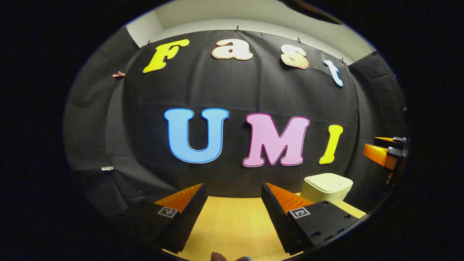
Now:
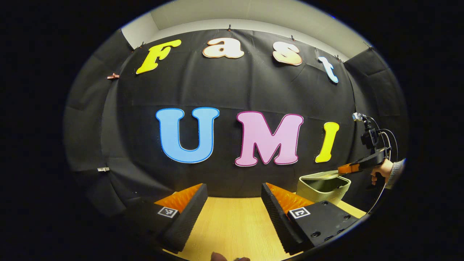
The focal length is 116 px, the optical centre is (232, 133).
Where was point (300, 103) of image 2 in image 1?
[307, 106]
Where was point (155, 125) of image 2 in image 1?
[163, 125]
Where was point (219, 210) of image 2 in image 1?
[224, 210]
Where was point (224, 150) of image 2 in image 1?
[232, 150]
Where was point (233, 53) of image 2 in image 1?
[242, 55]
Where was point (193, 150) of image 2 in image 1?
[201, 150]
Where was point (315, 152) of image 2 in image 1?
[319, 154]
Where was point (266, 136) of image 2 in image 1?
[274, 137]
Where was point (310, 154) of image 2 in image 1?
[315, 156]
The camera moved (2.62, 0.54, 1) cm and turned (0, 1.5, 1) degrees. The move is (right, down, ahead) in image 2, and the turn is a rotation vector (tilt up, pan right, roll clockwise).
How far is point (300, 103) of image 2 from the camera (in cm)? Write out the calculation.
Same point in image 1: (307, 106)
Lens distortion: too large to triangulate
Depth ≈ 51.2 cm
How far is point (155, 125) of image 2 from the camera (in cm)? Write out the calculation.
Same point in image 1: (163, 125)
Lens distortion: too large to triangulate
Depth ≈ 49.0 cm
